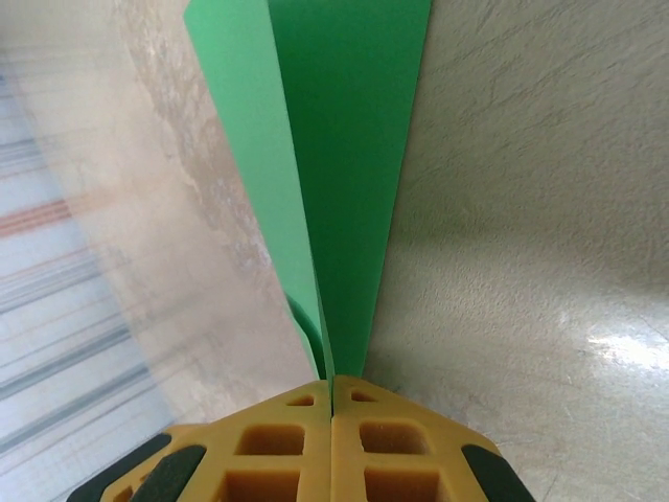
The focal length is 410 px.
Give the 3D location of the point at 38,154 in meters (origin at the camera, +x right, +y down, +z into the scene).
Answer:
(-0.457, -0.146, 0.634)

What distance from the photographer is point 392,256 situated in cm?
13.3

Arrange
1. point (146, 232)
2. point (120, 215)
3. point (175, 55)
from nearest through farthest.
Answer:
1. point (175, 55)
2. point (146, 232)
3. point (120, 215)

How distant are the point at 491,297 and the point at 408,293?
30 mm

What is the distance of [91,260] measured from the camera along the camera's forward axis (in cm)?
65.9

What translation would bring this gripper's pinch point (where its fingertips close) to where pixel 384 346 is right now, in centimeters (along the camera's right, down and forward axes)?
(1.9, 0.3, 6.1)

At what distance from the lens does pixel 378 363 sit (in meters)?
0.163

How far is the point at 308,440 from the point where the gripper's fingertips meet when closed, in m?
0.029

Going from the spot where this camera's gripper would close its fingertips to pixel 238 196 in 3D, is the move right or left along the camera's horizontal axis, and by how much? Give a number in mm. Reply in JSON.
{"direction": "left", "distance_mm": 45}

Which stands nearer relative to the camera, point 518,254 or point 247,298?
point 518,254

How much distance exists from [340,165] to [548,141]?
0.052m

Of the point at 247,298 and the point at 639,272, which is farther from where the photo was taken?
the point at 247,298

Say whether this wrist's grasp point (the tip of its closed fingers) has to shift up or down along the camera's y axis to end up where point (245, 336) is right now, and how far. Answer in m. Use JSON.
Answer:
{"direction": "down", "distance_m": 0.022}

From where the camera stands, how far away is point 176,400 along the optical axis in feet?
1.878

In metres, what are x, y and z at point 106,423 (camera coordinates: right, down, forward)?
(-0.360, 0.278, 0.650)

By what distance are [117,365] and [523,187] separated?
2.374 feet

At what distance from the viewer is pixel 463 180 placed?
0.103 metres

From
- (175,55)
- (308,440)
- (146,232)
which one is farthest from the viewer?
(146,232)

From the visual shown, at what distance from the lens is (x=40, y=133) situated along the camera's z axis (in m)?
0.549

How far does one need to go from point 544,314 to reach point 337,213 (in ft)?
0.197

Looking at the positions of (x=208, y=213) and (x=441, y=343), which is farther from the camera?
(x=208, y=213)

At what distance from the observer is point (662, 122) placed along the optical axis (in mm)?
70

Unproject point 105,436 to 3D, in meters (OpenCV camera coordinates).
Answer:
(-0.360, 0.298, 0.647)

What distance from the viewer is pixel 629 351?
0.089 m

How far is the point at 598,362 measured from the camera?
0.095 metres

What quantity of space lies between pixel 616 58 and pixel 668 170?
0.072ft

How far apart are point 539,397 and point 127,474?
13.5cm
